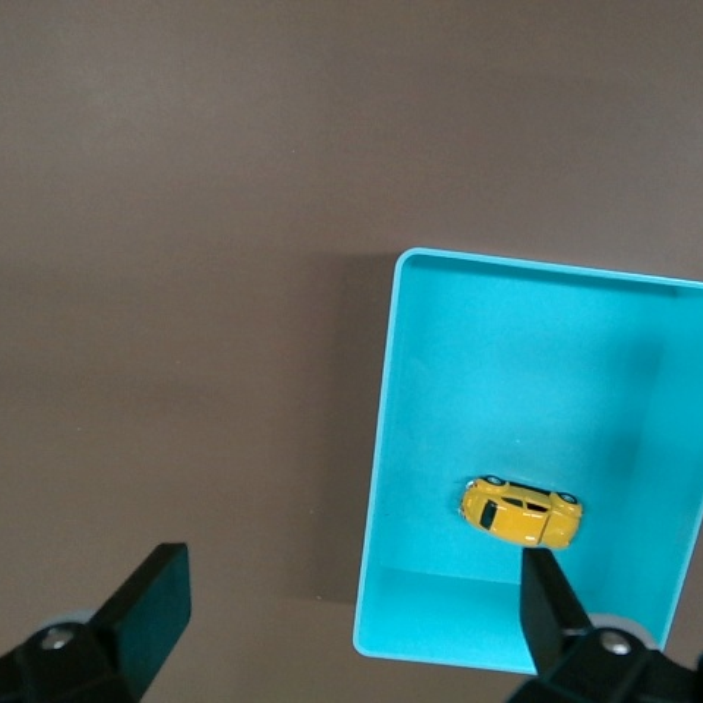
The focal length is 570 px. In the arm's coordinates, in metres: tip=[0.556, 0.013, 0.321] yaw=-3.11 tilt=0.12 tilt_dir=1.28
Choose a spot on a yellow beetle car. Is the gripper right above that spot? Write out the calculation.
Yellow beetle car: pixel (519, 513)
Going straight down, the gripper lands at: (391, 363)
Gap right in the image ≈ 0.105 m
Gap up in the image ≈ -0.152 m
Image right, in the arm's axes = (cos(yaw), sin(yaw)) = (cos(-3.11), sin(-3.11)) = (-1.000, -0.032)
Image up, in the arm's axes = (-sin(yaw), cos(yaw)) = (0.032, -1.000)
Move = gap right × image right + gap up × image up = 0.105 × (-1.000, -0.032) + (-0.152) × (0.032, -1.000) = (-0.110, 0.149) m
New position = tip + move = (0.556, 0.013) + (-0.110, 0.149) = (0.446, 0.162) m
Length of the move = √((-0.110)² + 0.149²) = 0.185 m
Lined up (within 0.02 m)? 0.185 ≥ 0.02, so no
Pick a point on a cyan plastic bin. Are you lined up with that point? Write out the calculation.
Cyan plastic bin: pixel (585, 381)
Going straight down, the gripper lands at: (391, 363)
Gap right in the image ≈ 0.163 m
Gap up in the image ≈ -0.042 m
Image right, in the arm's axes = (cos(yaw), sin(yaw)) = (cos(-3.11), sin(-3.11)) = (-1.000, -0.032)
Image up, in the arm's axes = (-sin(yaw), cos(yaw)) = (0.032, -1.000)
Move = gap right × image right + gap up × image up = 0.163 × (-1.000, -0.032) + (-0.042) × (0.032, -1.000) = (-0.164, 0.037) m
New position = tip + move = (0.556, 0.013) + (-0.164, 0.037) = (0.392, 0.050) m
Length of the move = √((-0.164)² + 0.037²) = 0.168 m
Lined up (within 0.02 m)? 0.168 ≥ 0.02, so no
